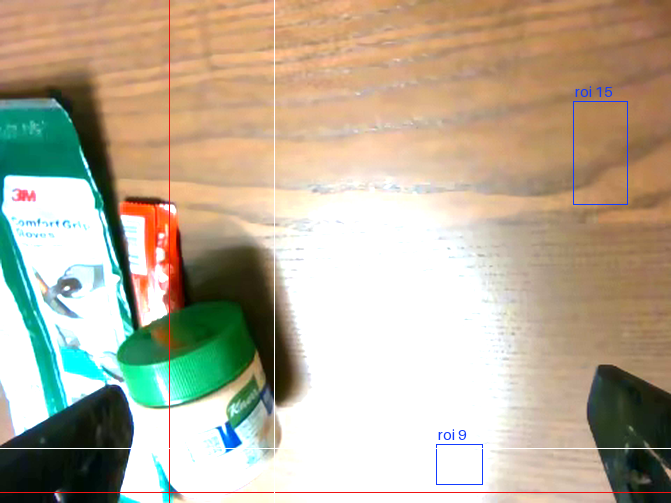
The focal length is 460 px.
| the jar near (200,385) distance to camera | 0.217 m |
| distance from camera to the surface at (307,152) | 0.218 m |
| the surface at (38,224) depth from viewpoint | 0.265 m |
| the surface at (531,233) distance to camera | 0.202 m |
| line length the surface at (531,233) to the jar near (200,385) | 0.169 m |
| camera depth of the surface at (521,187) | 0.196 m |
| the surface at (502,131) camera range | 0.190 m |
